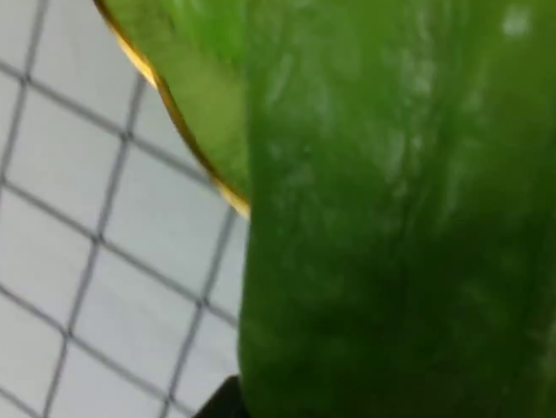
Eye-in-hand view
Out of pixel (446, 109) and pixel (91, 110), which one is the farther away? pixel (91, 110)
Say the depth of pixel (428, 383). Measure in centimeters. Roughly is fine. 8
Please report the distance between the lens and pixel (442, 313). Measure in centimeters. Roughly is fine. 8
